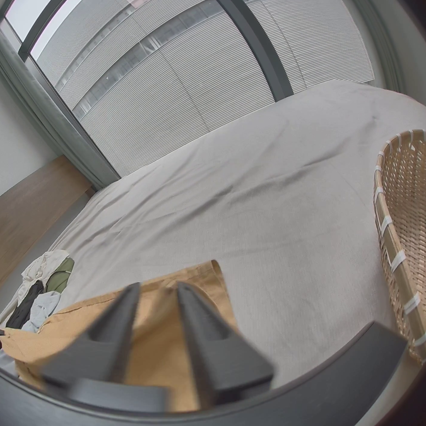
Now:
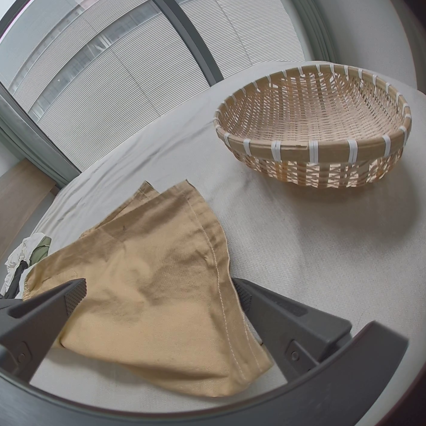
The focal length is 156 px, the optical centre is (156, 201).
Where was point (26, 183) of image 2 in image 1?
[61, 182]
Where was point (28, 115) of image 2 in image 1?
[71, 111]
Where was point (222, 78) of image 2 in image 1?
[291, 93]
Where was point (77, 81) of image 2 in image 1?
[125, 80]
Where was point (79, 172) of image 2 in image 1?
[118, 177]
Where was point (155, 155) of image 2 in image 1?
[224, 196]
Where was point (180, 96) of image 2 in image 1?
[241, 108]
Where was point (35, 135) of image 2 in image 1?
[76, 133]
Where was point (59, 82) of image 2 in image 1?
[105, 79]
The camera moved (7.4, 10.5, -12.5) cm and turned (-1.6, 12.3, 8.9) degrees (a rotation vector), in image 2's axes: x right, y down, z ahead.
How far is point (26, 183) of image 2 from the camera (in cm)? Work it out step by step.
Match in image 1: (61, 182)
Lens distortion: too large to triangulate
Depth ≈ 107.4 cm
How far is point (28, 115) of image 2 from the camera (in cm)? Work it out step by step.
Match in image 1: (71, 111)
Lens distortion: too large to triangulate
Depth ≈ 104.7 cm
